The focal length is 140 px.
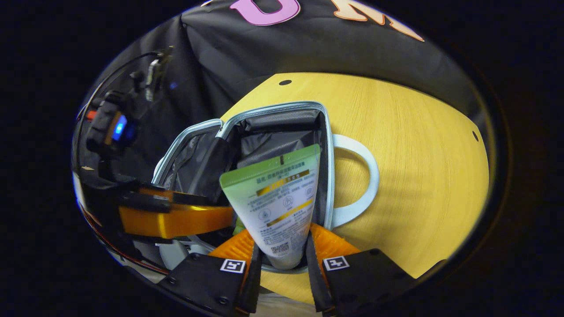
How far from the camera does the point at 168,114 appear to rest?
0.577 meters

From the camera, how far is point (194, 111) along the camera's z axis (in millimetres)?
709

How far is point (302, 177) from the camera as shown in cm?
7.3

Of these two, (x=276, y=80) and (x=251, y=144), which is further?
(x=276, y=80)

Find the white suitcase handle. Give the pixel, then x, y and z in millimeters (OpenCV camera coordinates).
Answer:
(373, 176), at (137, 24, 181)

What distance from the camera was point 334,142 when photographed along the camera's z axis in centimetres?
24.5

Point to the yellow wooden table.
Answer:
(418, 167)

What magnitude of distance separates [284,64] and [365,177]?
66.0cm

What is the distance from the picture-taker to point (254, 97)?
1.754 ft

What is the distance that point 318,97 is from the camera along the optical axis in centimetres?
41.7

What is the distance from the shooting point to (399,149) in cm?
24.3

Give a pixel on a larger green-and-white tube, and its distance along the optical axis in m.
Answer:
(277,202), 0.070 m

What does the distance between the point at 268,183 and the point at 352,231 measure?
0.219m

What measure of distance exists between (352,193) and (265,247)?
0.203m

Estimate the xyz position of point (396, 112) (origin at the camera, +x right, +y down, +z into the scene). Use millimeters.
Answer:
(341, -170, 299)

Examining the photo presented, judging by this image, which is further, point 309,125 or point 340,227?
point 309,125

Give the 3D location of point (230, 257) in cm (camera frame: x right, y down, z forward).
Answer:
(-3.7, 7.6, 7.3)

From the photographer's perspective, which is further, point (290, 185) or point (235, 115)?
point (235, 115)

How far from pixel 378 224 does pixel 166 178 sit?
50.0cm

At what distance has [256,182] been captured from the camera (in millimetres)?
61
